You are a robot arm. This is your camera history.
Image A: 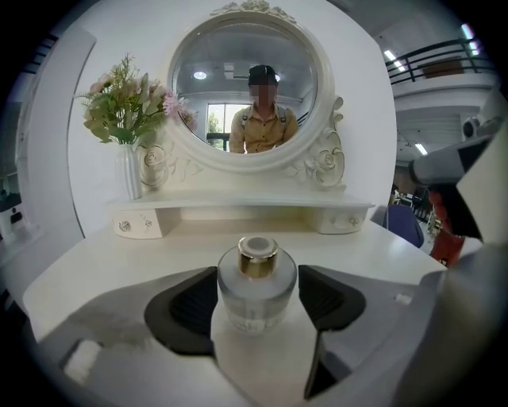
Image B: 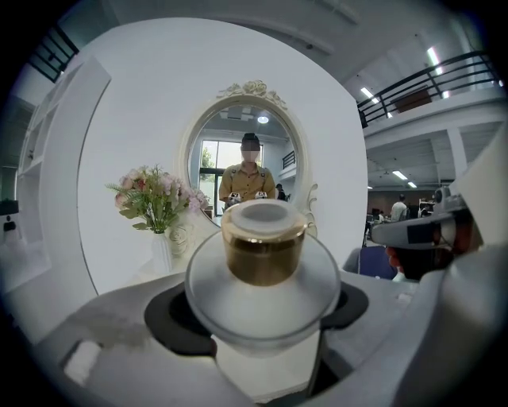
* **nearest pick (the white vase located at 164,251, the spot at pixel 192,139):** The white vase located at 164,251.
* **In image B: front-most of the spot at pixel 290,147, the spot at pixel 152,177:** The spot at pixel 152,177.
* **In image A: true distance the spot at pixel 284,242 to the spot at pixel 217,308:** 18.5 centimeters.
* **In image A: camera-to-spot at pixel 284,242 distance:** 25.5 centimeters.
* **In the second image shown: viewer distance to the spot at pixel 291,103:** 43.9 centimeters.
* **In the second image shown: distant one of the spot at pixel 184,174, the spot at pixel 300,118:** The spot at pixel 300,118.
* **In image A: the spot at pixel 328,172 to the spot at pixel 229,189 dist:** 30.4 centimeters.
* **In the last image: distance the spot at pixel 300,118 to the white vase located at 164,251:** 72.9 centimeters.
